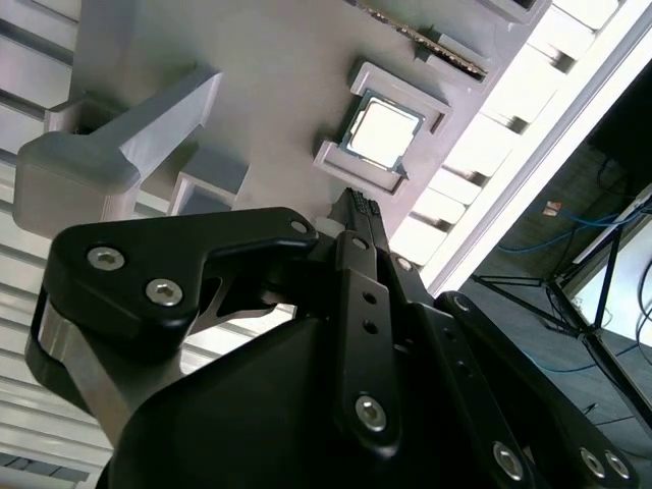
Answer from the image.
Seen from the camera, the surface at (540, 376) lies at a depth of 10 centimetres.
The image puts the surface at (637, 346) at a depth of 153 centimetres.
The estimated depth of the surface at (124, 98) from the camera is 23 centimetres.
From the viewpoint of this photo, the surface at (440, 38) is 19 centimetres away.
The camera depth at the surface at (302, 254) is 11 centimetres.
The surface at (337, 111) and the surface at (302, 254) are 15 centimetres apart.
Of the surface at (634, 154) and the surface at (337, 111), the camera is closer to the surface at (337, 111).
